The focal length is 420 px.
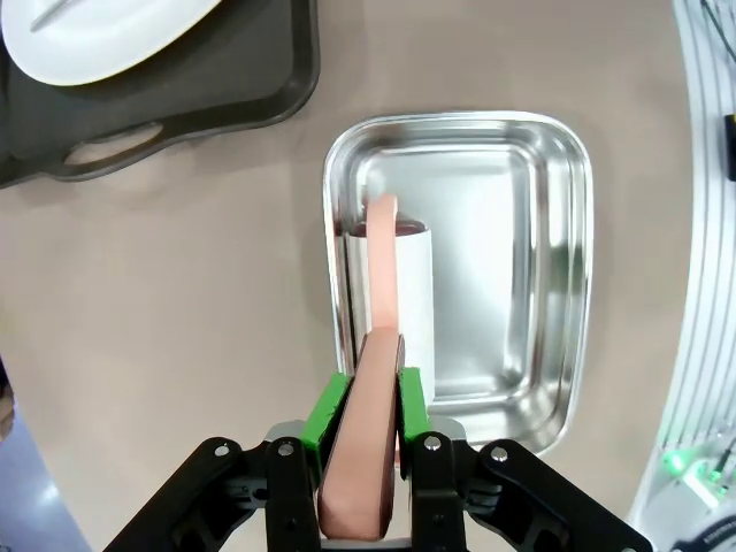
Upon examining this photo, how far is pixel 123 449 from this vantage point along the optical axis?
30.0cm

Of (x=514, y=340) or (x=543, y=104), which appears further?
(x=514, y=340)

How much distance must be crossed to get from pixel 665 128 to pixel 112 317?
0.410 metres

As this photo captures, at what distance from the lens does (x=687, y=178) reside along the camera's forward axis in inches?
8.68

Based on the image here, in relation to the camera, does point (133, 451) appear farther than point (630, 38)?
Yes

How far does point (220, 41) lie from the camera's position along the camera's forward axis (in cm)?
21.4

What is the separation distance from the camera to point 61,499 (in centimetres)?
33.6

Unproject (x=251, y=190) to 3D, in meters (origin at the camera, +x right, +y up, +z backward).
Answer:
(-0.070, 0.055, -0.241)

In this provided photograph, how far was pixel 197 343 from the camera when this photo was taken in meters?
0.268

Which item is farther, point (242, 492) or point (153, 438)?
point (153, 438)

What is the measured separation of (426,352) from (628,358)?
0.534ft

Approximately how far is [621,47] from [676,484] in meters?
0.572

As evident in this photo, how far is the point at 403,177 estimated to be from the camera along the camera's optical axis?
23.2cm

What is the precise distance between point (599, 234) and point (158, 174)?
0.284m

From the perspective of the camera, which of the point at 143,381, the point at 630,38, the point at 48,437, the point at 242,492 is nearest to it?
the point at 242,492

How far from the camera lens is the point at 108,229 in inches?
9.89

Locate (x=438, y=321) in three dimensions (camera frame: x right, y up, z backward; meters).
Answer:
(0.044, -0.024, -0.255)

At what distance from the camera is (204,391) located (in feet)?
0.912

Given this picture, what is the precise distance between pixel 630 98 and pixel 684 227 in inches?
3.80

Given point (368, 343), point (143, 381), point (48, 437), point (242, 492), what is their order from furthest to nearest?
point (48, 437)
point (143, 381)
point (368, 343)
point (242, 492)

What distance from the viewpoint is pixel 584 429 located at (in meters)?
0.272

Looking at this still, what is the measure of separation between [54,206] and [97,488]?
0.274m

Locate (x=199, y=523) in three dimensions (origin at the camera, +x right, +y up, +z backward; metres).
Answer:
(-0.041, -0.060, -0.085)
